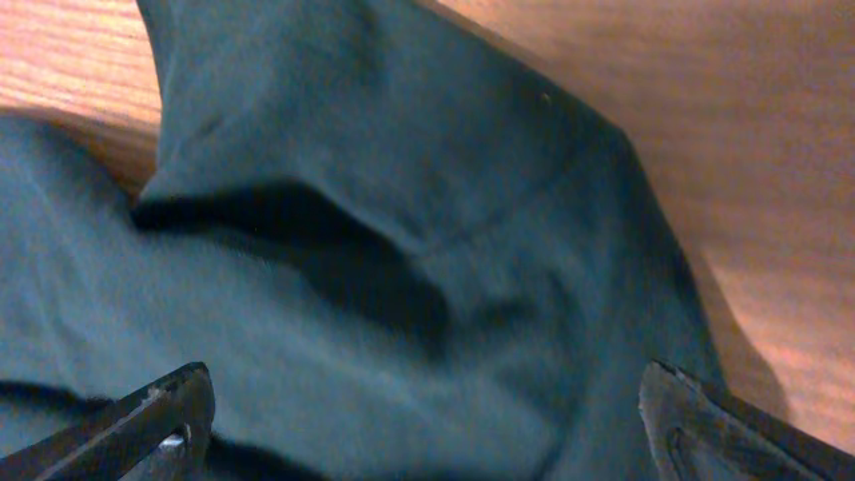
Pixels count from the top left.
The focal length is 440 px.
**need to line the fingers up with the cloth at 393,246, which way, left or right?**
left

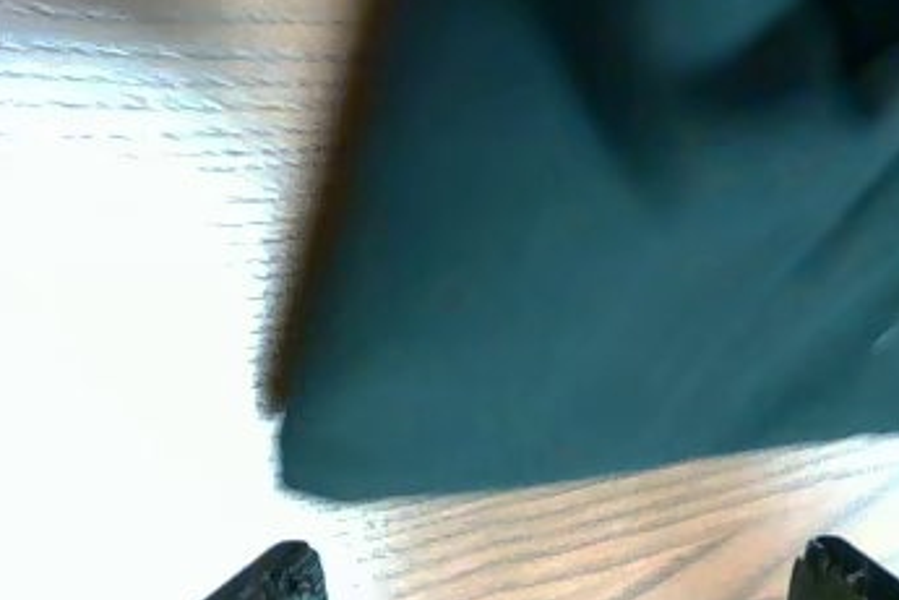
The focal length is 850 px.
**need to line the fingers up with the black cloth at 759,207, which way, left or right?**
right

